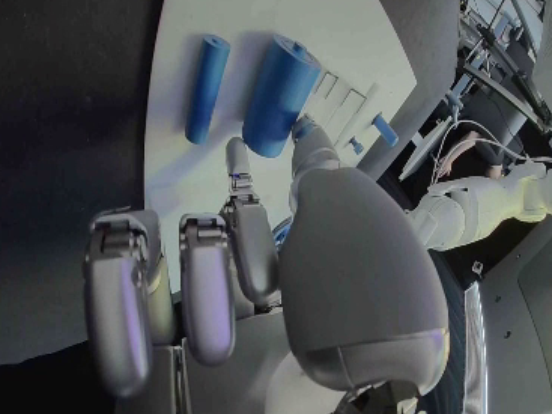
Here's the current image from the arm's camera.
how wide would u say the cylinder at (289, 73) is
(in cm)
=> 3.0cm.
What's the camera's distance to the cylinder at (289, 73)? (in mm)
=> 104mm.
